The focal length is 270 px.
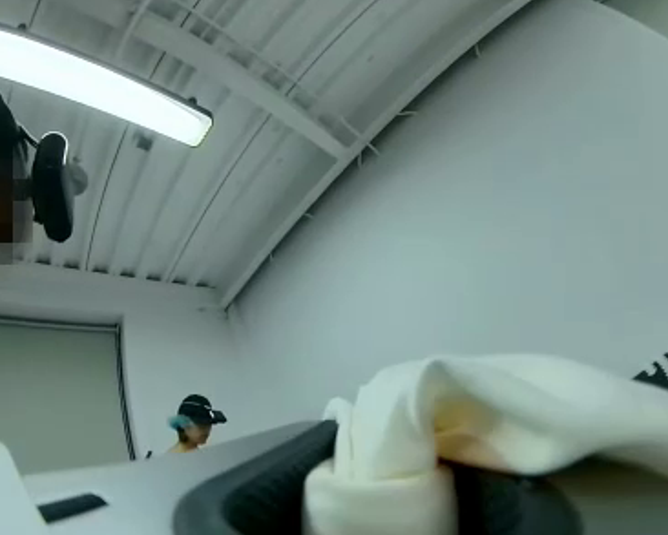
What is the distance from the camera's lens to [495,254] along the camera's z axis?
3.354 feet

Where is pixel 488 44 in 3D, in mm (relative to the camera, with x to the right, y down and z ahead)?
(808, -1286, 1180)

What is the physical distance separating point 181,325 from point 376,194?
5.070 feet

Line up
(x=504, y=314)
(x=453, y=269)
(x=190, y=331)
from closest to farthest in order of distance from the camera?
(x=504, y=314), (x=453, y=269), (x=190, y=331)

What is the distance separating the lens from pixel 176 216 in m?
1.56

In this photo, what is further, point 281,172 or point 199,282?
point 199,282

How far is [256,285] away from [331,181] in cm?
96.1

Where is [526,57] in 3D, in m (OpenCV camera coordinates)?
(0.935, -1.118, 1.028)

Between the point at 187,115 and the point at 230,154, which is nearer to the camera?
the point at 187,115

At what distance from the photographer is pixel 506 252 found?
992mm

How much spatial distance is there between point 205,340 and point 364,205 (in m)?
1.42

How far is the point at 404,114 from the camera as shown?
1.46 metres

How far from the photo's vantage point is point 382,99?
1.38m

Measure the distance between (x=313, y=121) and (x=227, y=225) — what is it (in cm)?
84.8

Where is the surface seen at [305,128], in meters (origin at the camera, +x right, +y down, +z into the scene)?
(-0.159, -0.714, 1.371)

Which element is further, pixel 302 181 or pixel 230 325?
pixel 230 325

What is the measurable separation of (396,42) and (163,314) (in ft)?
7.04

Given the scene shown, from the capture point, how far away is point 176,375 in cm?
157.5

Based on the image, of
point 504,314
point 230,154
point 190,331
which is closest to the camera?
point 504,314

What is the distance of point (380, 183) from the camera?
1.49 meters

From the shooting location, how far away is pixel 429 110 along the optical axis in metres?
1.36

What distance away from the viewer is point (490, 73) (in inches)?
45.36

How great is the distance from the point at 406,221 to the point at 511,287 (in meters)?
0.60
